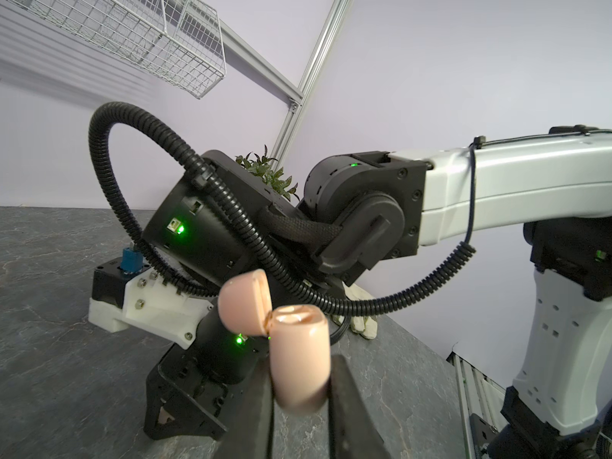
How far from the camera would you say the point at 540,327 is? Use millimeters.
291 millimeters.
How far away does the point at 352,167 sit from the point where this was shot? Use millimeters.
Somewhere near 153 millimeters.
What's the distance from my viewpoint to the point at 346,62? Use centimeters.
Around 79.7 centimeters.
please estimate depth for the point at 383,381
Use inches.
About 17.7 inches from the camera.
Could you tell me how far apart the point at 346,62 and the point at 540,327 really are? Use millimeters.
I'd say 782 millimeters.
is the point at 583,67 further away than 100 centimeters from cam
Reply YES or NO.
NO
